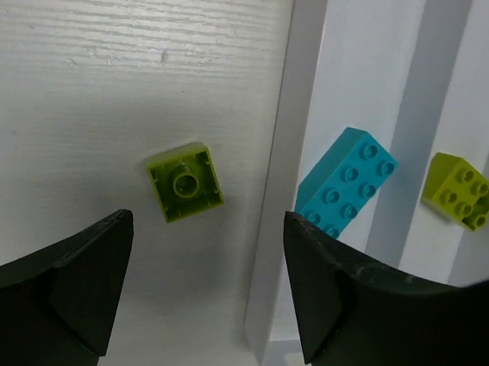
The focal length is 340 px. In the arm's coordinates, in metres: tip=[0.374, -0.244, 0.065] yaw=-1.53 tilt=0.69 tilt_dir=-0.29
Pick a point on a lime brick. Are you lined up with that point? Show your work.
Lime brick: pixel (184, 181)
Spot straight below the gripper: (195, 201)
Error right in the image: about -0.005 m
Error up in the image: about 0.010 m
Image right, in the arm's axes = (cos(yaw), sin(yaw)) = (cos(-1.53), sin(-1.53)) = (0.041, -0.999)
Image up, in the arm's axes = (-sin(yaw), cos(yaw)) = (0.999, 0.041)
Move = error right * image right + error up * image up = -0.005 * (0.041, -0.999) + 0.010 * (0.999, 0.041) = (0.010, 0.005) m
Goal = tip + move = (0.374, -0.244) + (0.010, 0.005) = (0.384, -0.239) m
Length of the move = sqrt(0.010^2 + 0.005^2) = 0.011 m
Lined up (within 0.02 m)? 0.011 < 0.02, so yes
